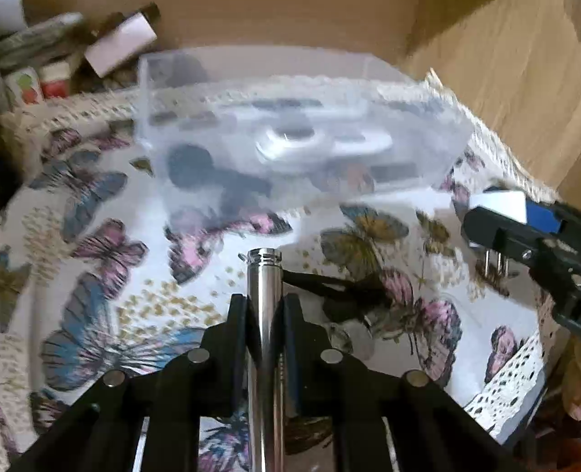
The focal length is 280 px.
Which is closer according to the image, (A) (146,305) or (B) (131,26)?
(A) (146,305)

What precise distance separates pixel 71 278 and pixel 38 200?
0.086 meters

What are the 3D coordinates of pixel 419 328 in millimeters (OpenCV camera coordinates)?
(81, 57, 154)

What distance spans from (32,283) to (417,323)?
24.3 centimetres

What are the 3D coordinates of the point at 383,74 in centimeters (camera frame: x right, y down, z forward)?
(11.0, -18.1, 26.7)

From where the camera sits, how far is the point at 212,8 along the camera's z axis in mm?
251

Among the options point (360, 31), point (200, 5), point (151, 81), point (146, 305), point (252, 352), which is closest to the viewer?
point (252, 352)

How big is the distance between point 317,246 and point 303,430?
4.34 inches

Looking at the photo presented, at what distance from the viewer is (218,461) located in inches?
3.60

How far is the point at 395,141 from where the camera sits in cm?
17.3

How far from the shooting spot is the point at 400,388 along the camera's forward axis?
0.068 metres

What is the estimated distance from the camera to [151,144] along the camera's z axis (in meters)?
0.106

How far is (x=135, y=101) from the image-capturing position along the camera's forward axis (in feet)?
0.691

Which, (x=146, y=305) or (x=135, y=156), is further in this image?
(x=135, y=156)

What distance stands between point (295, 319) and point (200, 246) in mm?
86

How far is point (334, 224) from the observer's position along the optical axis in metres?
0.191

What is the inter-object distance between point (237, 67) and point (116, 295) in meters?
0.240

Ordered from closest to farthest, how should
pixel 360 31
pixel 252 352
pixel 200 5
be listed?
1. pixel 252 352
2. pixel 200 5
3. pixel 360 31

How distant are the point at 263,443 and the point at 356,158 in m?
0.165

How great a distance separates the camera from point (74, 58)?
159 mm

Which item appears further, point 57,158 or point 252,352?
point 57,158

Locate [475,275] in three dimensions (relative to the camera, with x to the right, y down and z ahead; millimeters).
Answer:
(151, 32, 189)

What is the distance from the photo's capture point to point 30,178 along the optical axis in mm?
154
